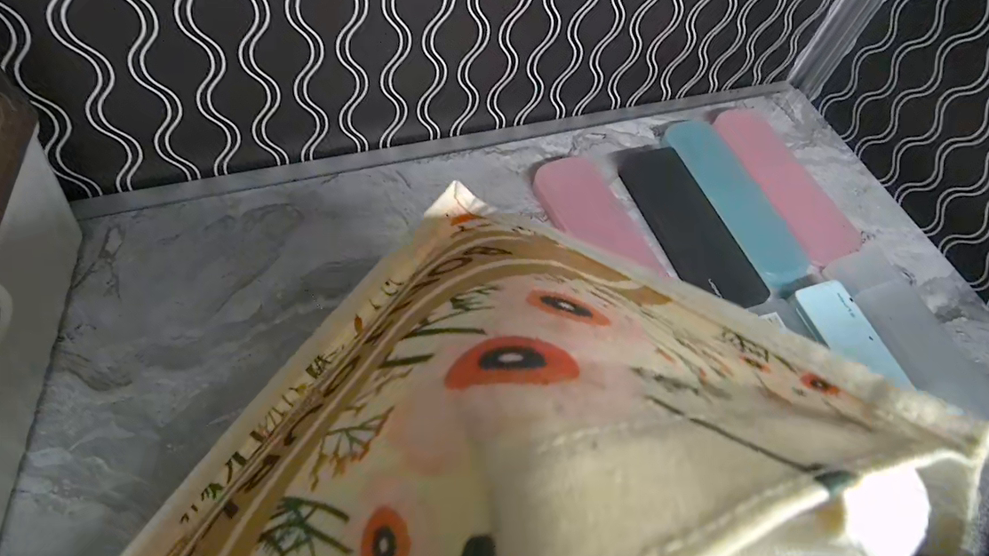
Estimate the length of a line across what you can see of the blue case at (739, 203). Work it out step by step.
Real span ≈ 22.4 cm
Opposite edges: (681, 122), (796, 282)
Span in the image = √((796 − 681)² + (282 − 122)²) = 197 px
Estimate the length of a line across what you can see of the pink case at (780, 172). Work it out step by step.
Real span ≈ 21.9 cm
Opposite edges: (734, 109), (842, 256)
Span in the image = √((842 − 734)² + (256 − 109)²) = 182 px
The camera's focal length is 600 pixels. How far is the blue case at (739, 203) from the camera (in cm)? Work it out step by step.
Depth = focal length × real span ÷ span in the image = 600 × 22.4 ÷ 197 = 68.2 cm
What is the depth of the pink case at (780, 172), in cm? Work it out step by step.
Depth = focal length × real span ÷ span in the image = 600 × 21.9 ÷ 182 = 72.2 cm
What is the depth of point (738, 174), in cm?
70.1
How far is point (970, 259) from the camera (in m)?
0.727
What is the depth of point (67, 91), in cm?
46.8
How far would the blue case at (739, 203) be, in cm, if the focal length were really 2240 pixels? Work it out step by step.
Depth = focal length × real span ÷ span in the image = 2240 × 22.4 ÷ 197 = 254.7 cm
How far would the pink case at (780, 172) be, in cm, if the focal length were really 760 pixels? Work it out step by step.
Depth = focal length × real span ÷ span in the image = 760 × 21.9 ÷ 182 = 91.5 cm
